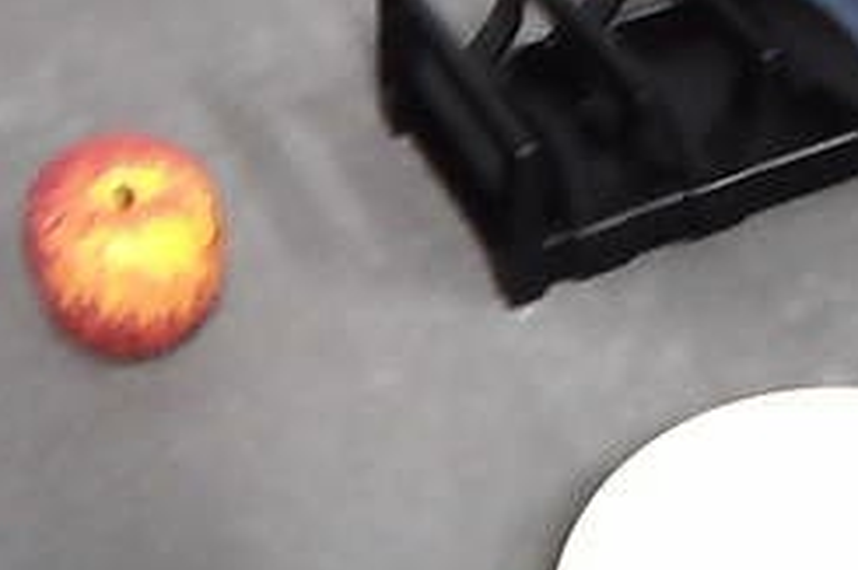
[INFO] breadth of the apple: 0.067 meters
